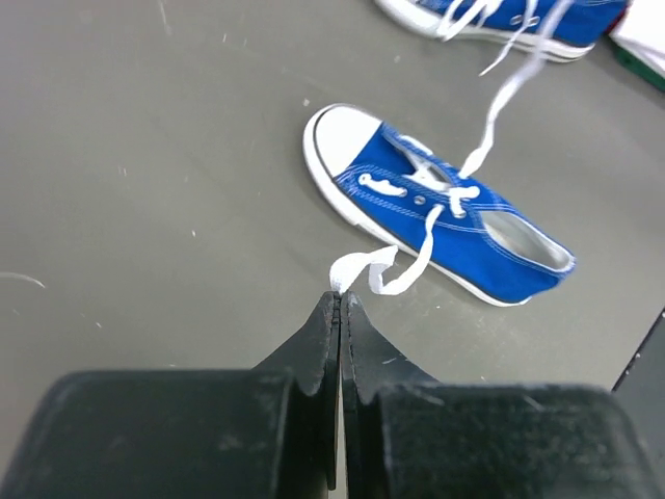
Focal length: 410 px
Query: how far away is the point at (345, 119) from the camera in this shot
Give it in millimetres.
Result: About 360 mm.
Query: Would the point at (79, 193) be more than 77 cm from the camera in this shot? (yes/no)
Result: No.
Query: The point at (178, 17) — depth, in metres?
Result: About 0.408 m.
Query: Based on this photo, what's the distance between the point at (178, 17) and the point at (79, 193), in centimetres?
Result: About 20.6 cm.
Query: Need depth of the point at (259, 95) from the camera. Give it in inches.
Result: About 15.7 in.
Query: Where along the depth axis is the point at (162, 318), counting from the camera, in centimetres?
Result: About 33.6 cm.
